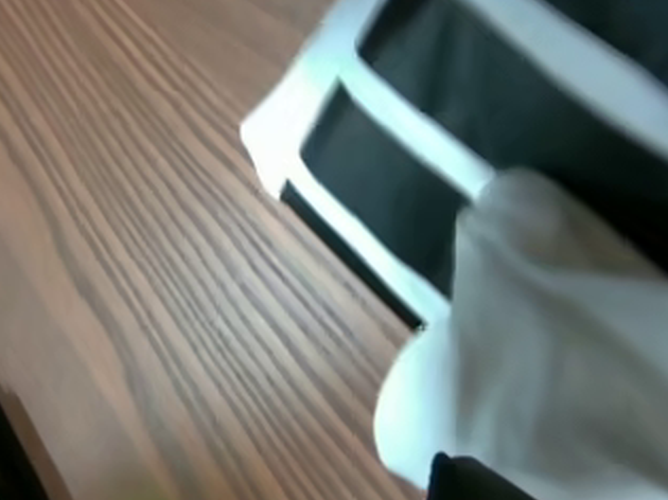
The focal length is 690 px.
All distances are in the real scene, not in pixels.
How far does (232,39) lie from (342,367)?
0.394 feet

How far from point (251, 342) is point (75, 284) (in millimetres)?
116

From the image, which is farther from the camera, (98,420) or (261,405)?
(98,420)

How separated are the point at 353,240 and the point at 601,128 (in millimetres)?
59

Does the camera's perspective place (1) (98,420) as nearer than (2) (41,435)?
Yes

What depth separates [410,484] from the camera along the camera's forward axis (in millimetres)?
208

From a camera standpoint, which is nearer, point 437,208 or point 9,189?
point 437,208

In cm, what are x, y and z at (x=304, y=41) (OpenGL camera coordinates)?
(-1.0, 6.7, -22.2)

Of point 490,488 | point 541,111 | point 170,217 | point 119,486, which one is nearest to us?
point 490,488

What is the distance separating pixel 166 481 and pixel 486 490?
0.723 feet

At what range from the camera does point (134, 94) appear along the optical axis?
276 millimetres

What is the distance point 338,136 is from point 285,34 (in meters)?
0.089

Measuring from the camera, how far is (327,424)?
224 mm

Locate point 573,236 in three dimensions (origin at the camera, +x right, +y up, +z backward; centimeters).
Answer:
(3.6, 0.2, -11.5)

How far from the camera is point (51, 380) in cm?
32.7

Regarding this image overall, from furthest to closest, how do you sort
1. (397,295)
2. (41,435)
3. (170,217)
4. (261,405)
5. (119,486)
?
(41,435) → (119,486) → (170,217) → (261,405) → (397,295)

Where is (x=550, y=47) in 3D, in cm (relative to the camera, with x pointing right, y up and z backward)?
(3.4, 3.3, -11.8)

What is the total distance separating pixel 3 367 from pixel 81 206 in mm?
123

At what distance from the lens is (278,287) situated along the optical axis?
9.20 inches

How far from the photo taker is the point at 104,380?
30.0 cm

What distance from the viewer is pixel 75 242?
309 millimetres

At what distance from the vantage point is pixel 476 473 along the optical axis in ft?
0.292

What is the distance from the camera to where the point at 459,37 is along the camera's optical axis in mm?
129
